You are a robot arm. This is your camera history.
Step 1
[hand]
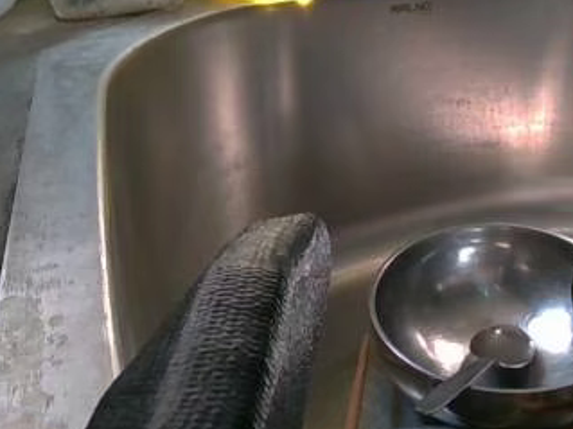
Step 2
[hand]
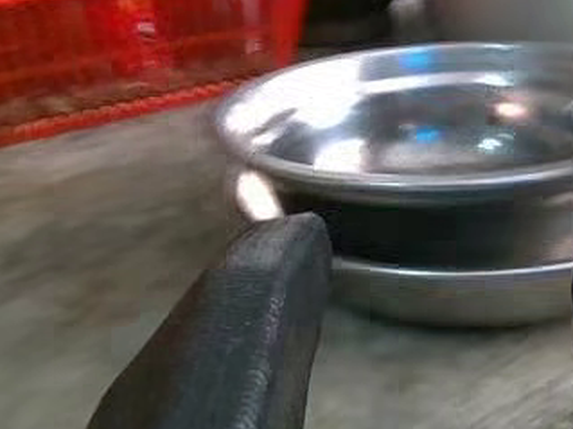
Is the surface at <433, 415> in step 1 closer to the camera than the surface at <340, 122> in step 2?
no
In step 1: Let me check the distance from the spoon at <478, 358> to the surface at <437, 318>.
around 33mm
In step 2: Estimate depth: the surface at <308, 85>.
around 271mm
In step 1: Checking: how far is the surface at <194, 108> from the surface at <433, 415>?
around 204mm
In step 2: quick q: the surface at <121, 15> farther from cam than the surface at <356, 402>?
yes
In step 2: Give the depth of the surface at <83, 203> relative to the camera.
around 327mm
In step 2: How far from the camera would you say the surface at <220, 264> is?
around 83mm
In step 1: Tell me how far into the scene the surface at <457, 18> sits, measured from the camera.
around 485mm
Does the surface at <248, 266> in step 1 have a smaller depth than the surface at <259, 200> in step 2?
yes
